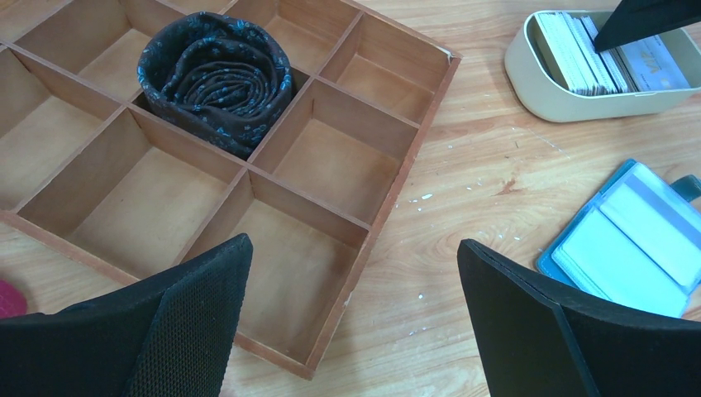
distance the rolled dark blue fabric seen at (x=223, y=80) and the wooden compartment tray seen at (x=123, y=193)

0.102 m

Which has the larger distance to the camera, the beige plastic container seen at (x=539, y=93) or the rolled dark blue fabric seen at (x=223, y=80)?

The beige plastic container

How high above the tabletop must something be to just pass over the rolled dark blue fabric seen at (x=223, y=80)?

0.077 m

